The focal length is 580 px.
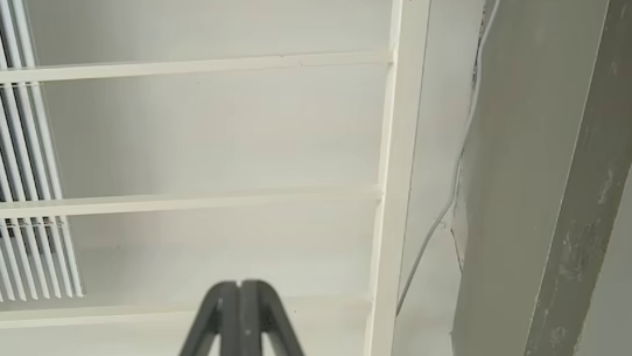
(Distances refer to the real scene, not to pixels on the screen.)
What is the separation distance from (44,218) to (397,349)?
26.71 inches

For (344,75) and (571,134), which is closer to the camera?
(571,134)

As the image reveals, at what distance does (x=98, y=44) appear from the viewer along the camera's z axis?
3.163 ft

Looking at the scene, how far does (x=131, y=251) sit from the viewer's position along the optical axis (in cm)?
108.8

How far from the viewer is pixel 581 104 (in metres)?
0.719

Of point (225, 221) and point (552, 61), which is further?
point (225, 221)

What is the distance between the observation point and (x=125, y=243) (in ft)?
3.549

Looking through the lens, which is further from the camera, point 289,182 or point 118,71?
point 289,182

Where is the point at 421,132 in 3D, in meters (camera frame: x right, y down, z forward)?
(0.182, -0.077, 1.061)

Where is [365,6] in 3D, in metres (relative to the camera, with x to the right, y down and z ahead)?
(0.079, -0.283, 1.020)

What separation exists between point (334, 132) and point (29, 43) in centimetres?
54.6

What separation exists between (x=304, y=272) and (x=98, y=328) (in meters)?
0.418

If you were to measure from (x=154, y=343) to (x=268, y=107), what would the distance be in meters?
0.489

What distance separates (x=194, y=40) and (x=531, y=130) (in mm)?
546

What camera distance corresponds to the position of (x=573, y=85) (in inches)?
28.89

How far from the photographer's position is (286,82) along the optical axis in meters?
1.037

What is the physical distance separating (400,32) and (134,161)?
1.747 ft

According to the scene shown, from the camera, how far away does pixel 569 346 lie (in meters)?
0.833

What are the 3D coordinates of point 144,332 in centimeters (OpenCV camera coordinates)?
(-32.3, 29.2, 103.1)

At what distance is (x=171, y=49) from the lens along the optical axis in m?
0.989

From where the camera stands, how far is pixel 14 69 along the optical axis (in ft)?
2.441
